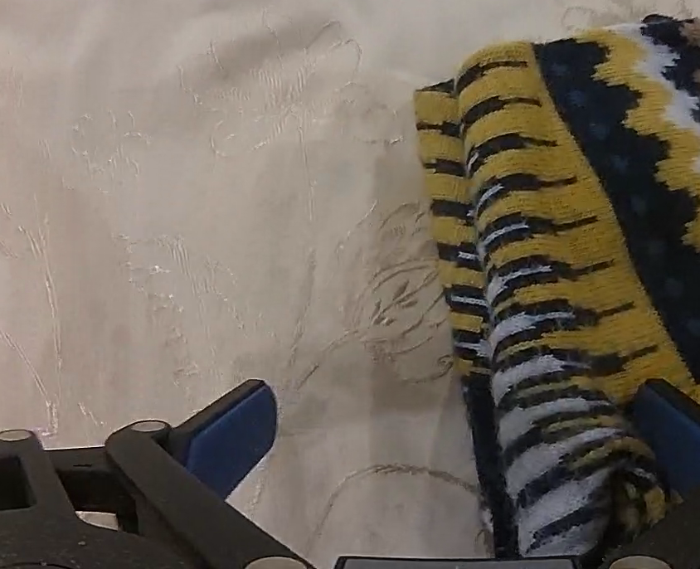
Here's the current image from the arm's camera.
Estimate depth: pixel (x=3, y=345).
Approximately 161 millimeters.

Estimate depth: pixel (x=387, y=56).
Approximately 193 millimeters.

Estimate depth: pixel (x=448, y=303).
Approximately 160 millimeters.

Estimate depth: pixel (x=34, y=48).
Approximately 194 millimeters.

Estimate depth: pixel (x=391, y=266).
Approximately 168 millimeters.

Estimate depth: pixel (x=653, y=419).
Approximately 116 millimeters.

